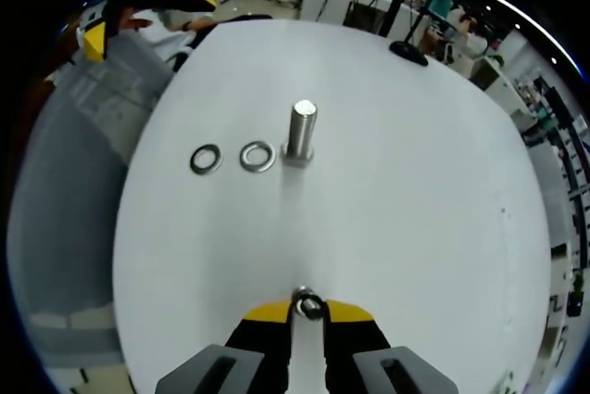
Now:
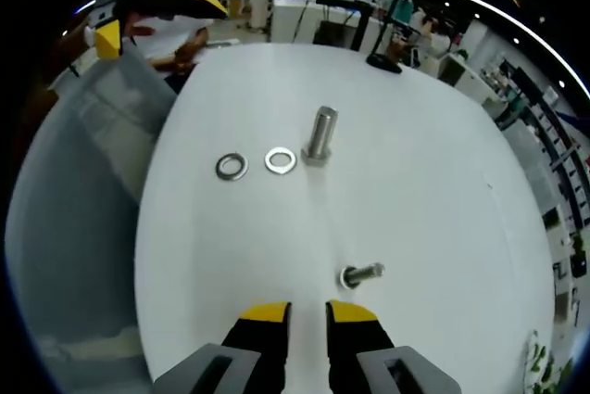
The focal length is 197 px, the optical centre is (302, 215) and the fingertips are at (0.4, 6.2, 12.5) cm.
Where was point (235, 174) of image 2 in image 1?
[208, 168]
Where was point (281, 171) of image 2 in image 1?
[257, 167]
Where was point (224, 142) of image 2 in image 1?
[205, 131]
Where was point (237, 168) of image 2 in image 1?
[211, 161]
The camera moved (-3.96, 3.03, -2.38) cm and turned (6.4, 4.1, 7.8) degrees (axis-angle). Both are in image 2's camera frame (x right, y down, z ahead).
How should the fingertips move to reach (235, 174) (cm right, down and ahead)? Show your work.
In image 1: (208, 168)
Lens distortion: too large to triangulate
Depth ≈ 19.4 cm
Right of the camera ≈ -7.0 cm
Down from the camera ≈ -4.3 cm
From the fingertips = (right, down, depth) - fingertips = (-7.0, -4.3, 19.4) - (0.4, 6.2, 12.5) = (-7.4, -10.5, 6.9) cm
Between the fingers? no
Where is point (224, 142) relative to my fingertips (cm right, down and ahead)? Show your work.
In image 1: (205, 131)
Lens distortion: too large to triangulate
Depth ≈ 21.2 cm
Right of the camera ≈ -9.4 cm
Down from the camera ≈ -8.8 cm
From the fingertips = (right, down, depth) - fingertips = (-9.4, -8.8, 21.2) - (0.4, 6.2, 12.5) = (-9.8, -15.0, 8.7) cm
Between the fingers? no
